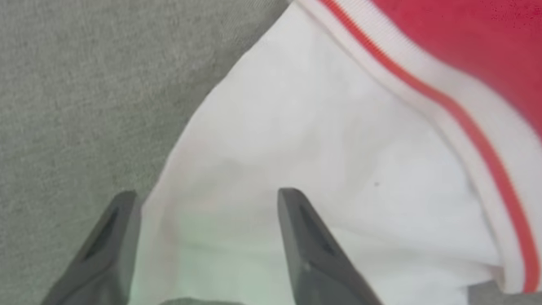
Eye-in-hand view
Along the viewing direction, how far away is the spot at (x=416, y=29)? Report lengths in centimetres. Just the number. Answer: 16.3
Depth estimate for the spot at (x=29, y=203), please. Report lengths in centimetres. Just the number. Answer: 15.8
Work out how far the spot at (x=482, y=16) is from the camera's viewpoint. Report lengths in centimetres. Just the number. Answer: 16.9
Taking depth into account, what's the distance between the spot at (x=29, y=203) and the spot at (x=47, y=20)? Report lengths in centimetres. Just the number. Answer: 8.3
Could you estimate how far the spot at (x=460, y=52) is from the camera? Report lengths in centimetres. Just the number. Answer: 16.2
